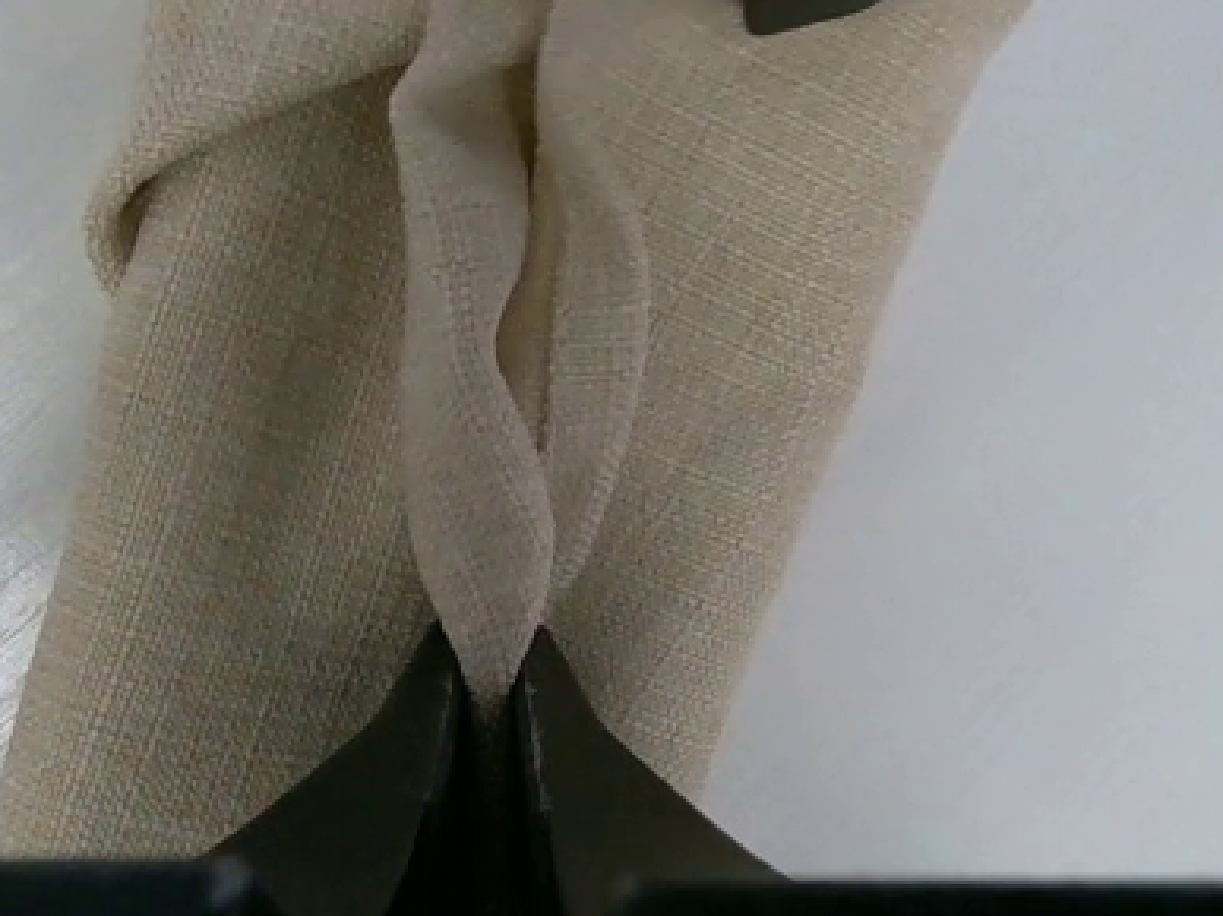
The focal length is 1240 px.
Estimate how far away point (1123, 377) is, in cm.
17.3
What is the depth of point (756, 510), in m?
0.146
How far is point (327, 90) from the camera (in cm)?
13.0
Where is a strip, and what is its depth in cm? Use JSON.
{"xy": [251, 390], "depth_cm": 13.2}
